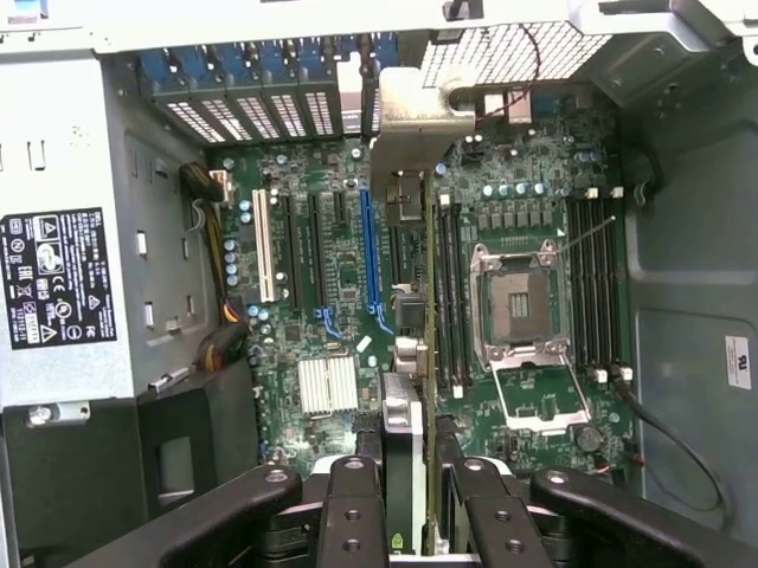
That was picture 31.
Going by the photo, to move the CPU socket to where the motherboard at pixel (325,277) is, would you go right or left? left
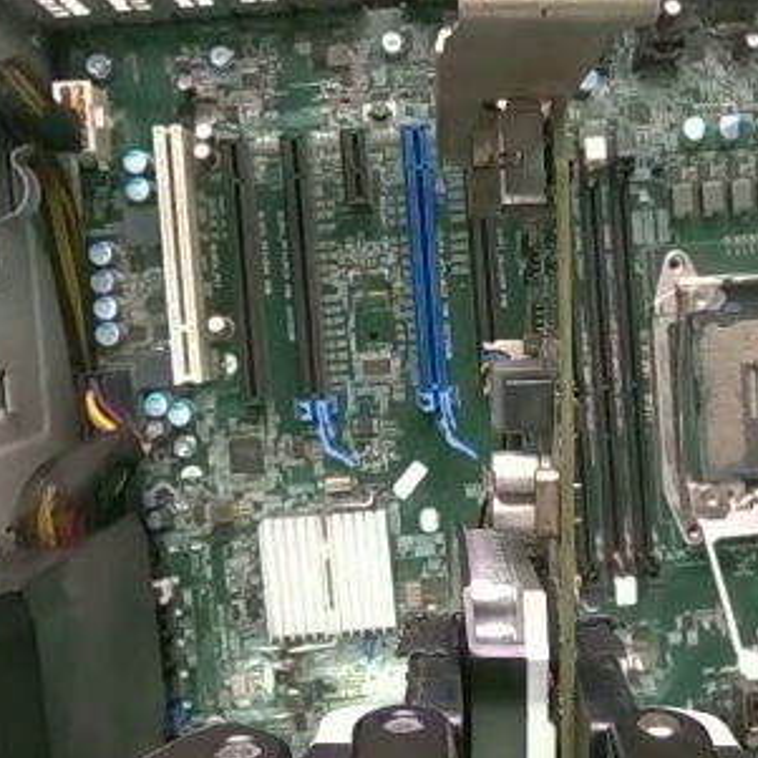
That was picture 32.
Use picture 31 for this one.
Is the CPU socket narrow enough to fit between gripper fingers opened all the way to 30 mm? no
